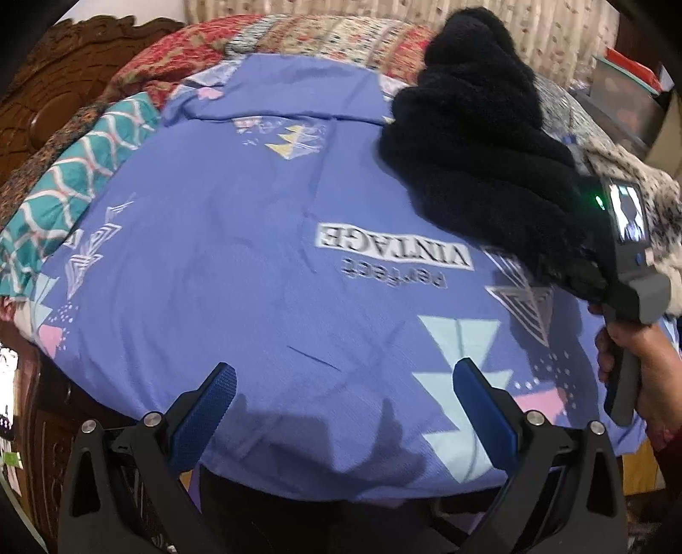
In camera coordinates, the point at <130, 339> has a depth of 202 millimetres.
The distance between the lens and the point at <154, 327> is 211 millimetres.
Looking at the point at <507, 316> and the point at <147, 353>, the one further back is the point at <507, 316>.
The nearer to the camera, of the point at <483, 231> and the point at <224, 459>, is the point at <224, 459>.
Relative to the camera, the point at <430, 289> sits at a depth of 246 millimetres.
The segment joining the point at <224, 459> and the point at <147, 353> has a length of 123 millimetres.
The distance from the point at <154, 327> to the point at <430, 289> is 276 millimetres.
